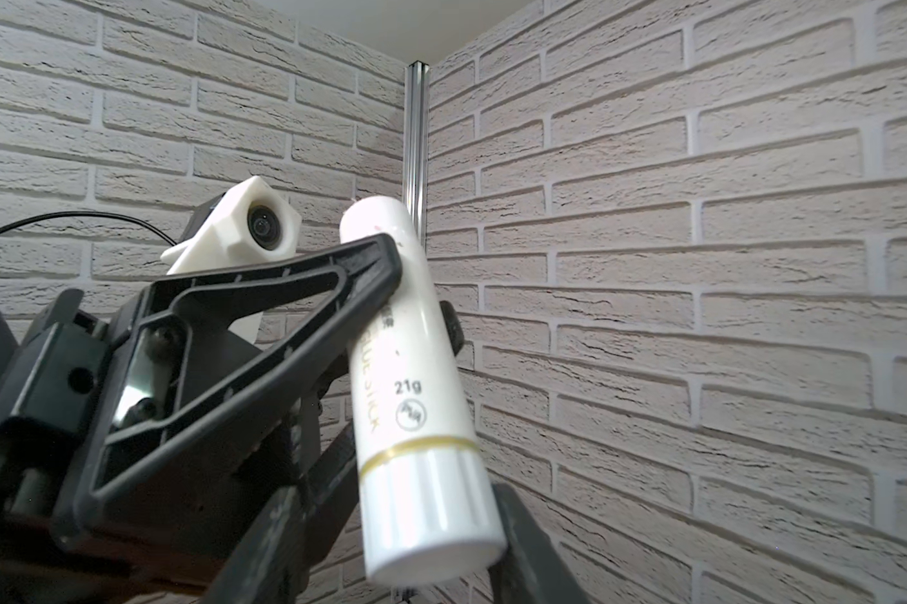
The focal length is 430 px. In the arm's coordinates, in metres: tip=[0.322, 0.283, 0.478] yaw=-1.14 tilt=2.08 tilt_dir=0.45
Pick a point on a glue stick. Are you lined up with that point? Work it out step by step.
Glue stick: pixel (415, 407)
Where the gripper would land, going straight down: (399, 511)
Offset right in the picture: about 0.002 m
Offset up in the picture: about -0.012 m, after correcting for the viewing angle (in raw pixels, the point is above the landing spot)
Picture right, in the arm's axes = (cos(yaw), sin(yaw)) = (cos(-1.14), sin(-1.14)) = (0.418, -0.909)
Picture up, in the arm's axes = (-sin(yaw), cos(yaw)) = (0.909, 0.418)
Move = offset right * picture right + offset up * picture up = 0.002 * (0.418, -0.909) + (-0.012) * (0.909, 0.418) = (-0.010, -0.007) m
New position = tip + move = (0.322, 0.283) + (-0.010, -0.007) = (0.312, 0.276) m
Length of the move = sqrt((-0.010)^2 + (-0.007)^2) = 0.012 m
Lined up (within 0.02 m)? 0.012 < 0.02, so yes
